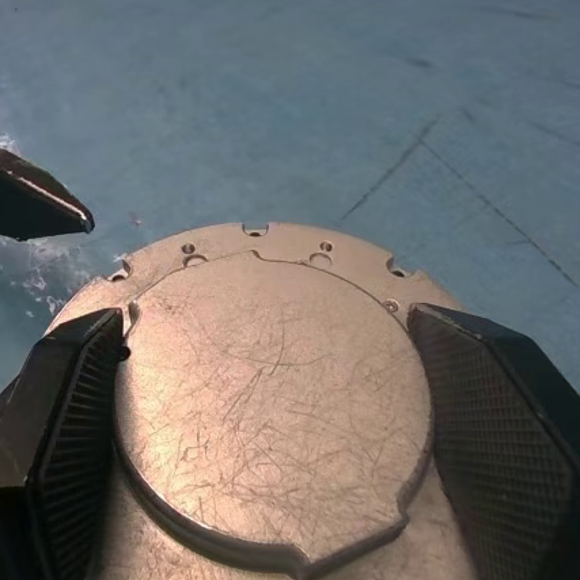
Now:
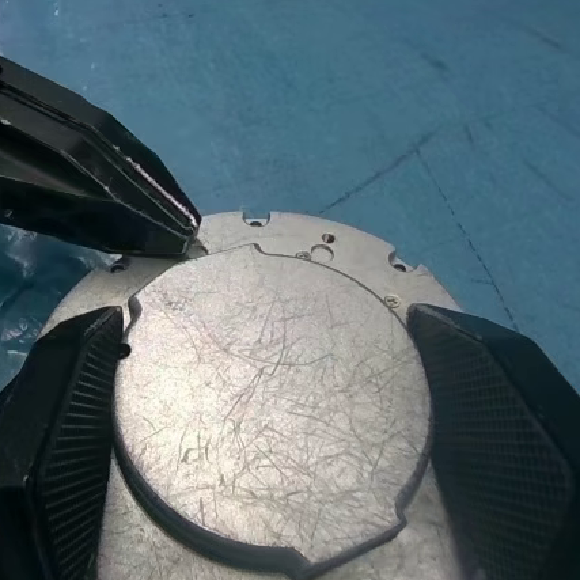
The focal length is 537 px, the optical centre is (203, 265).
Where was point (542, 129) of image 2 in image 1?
[539, 92]
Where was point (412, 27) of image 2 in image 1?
[387, 38]
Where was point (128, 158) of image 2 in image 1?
moved
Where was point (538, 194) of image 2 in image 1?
[553, 150]
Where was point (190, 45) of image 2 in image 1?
[188, 107]
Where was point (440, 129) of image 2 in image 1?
[439, 117]
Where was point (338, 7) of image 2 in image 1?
[315, 40]
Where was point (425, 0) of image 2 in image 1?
[394, 13]
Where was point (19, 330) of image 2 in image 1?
hidden
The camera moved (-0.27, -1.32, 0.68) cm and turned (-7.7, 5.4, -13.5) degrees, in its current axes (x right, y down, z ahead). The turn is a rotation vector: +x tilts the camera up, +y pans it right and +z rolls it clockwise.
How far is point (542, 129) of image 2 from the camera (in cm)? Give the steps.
In image 1: (539, 92)
Lens distortion: too large to triangulate
Estimated depth: about 20.7 cm
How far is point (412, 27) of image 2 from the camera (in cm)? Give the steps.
In image 1: (387, 38)
Lens distortion: small
With the camera's turn undone = (387, 38) rotated by (7.7, -5.4, 13.5) degrees = (399, 4)
Parallax in y = 4 - 27 = -23 px
Pixels from centre = 4 - 265 = -261 px
Depth = (focal length * move down - pixels from centre * move ahead) / parallax = (537 * (-1.32) - (-261) * 0.68) / (-23) = (-708.84 - (-177.48)) / (-23) = -531.36 / (-23) = 23.1 cm
